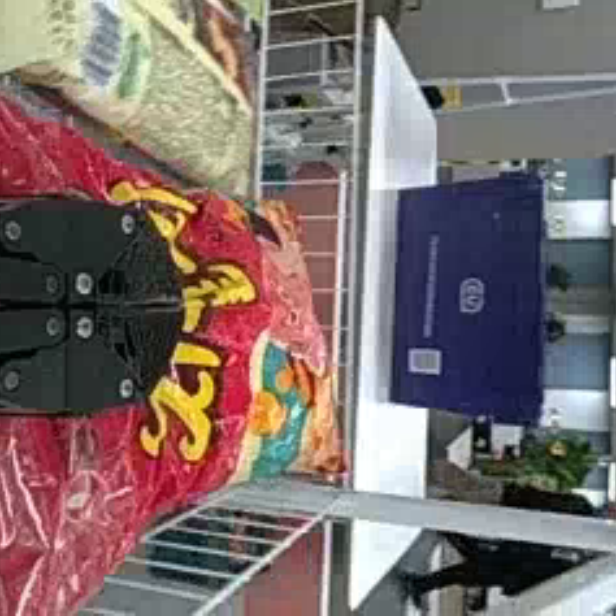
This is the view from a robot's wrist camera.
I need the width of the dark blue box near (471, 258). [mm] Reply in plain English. For the dark blue box near (471, 258), the width is 324 millimeters.
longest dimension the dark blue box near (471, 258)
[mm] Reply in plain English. From one end to the other, the dark blue box near (471, 258) is roughly 503 millimeters.
